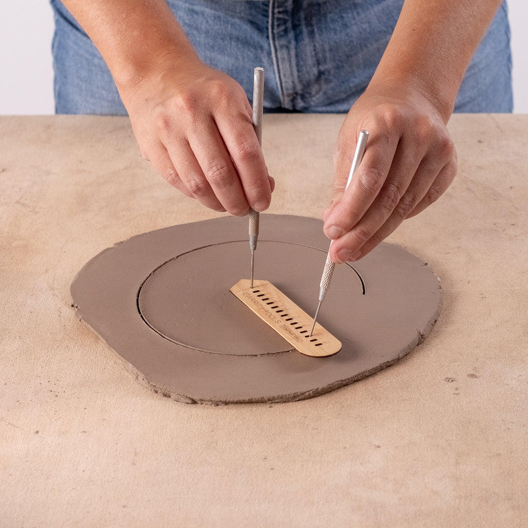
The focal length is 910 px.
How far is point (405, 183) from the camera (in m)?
0.607
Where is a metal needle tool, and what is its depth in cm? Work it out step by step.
Position in the image: (258, 136)
Endpoints: (252, 286), (260, 67)
Span in pixels = √((260 - 252)² + (286 - 67)²) = 219 px
Actual span ≈ 14.7 cm
Distance = focal length × actual span / span in pixels = 910 × 14.7 / 219 = 61.1 cm
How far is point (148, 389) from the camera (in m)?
0.606
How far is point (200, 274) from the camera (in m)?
0.709
